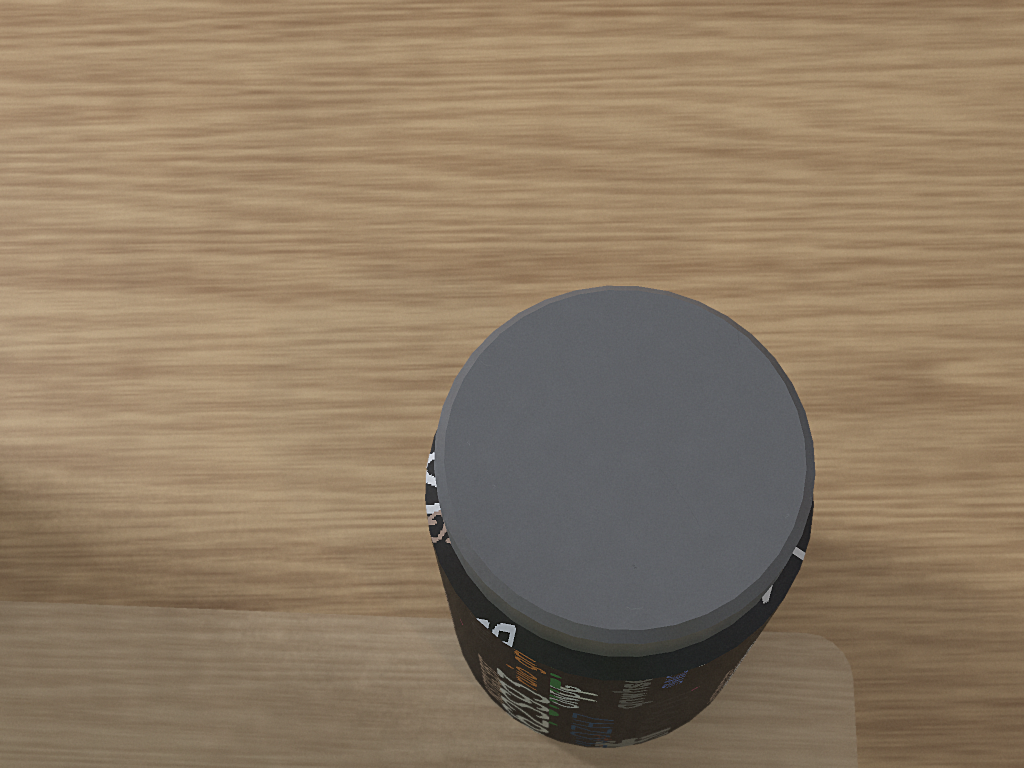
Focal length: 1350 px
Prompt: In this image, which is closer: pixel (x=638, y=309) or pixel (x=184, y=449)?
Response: Pixel (x=638, y=309), by the look of it.

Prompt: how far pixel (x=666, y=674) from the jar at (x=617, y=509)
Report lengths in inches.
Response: The distance is about 1.3 in.

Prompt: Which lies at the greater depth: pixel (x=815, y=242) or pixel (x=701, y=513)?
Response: I'd go with pixel (x=815, y=242).

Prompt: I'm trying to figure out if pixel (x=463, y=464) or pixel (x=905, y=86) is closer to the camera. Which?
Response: It looks like pixel (x=463, y=464) is nearer.

